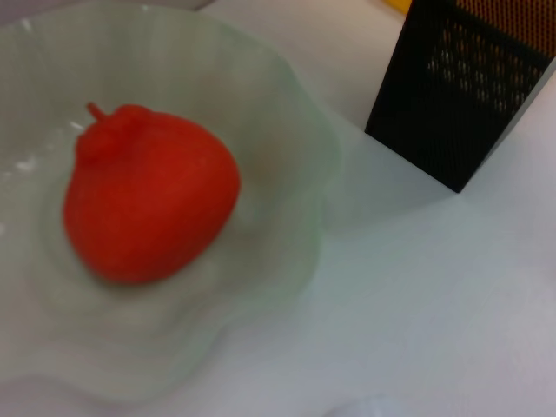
Input: Along the viewing direction, how far away is the fruit plate at [304, 166]? Measure in cm.
Output: 28.4 cm
Input: Seen from the camera, which is farther off, the orange at [148, 204] or the pen holder at [469, 87]?
Output: The pen holder
Input: Pixel [397, 134] closer than 60 cm to the lens?
Output: Yes
